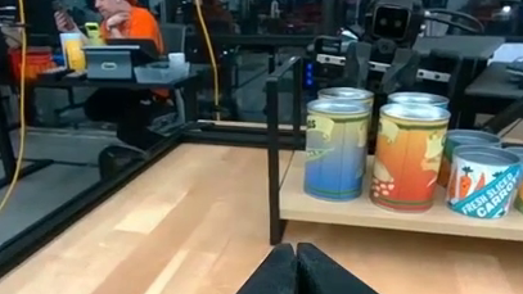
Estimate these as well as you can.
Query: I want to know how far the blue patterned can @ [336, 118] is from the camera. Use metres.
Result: 0.422
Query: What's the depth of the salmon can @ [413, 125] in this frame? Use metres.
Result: 0.404
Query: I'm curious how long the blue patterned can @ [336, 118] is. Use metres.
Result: 0.105
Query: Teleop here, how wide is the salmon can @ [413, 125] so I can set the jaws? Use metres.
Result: 0.065
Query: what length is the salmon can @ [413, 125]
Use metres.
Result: 0.110
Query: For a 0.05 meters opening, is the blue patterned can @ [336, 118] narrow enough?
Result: Nope.
